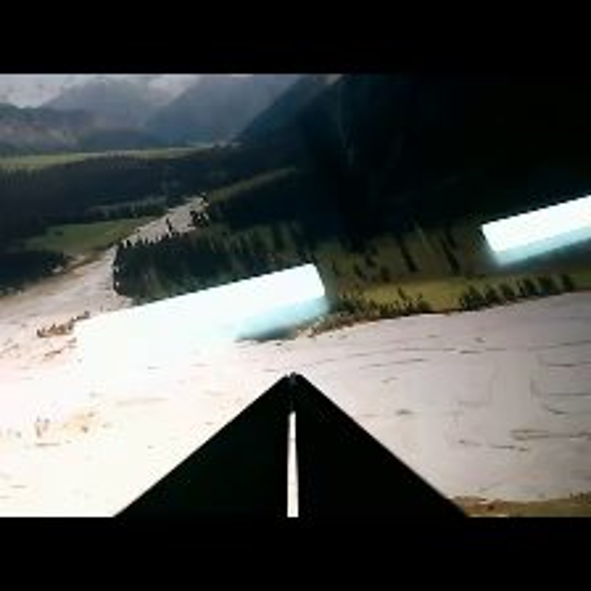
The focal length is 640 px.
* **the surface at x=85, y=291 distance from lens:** 56.6 cm
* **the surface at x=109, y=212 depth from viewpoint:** 61.6 cm
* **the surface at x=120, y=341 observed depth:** 54.3 cm
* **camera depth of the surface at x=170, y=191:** 64.6 cm
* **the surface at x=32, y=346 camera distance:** 52.5 cm
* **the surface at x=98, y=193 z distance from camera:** 62.4 cm
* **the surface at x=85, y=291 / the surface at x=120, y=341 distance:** 6.1 cm
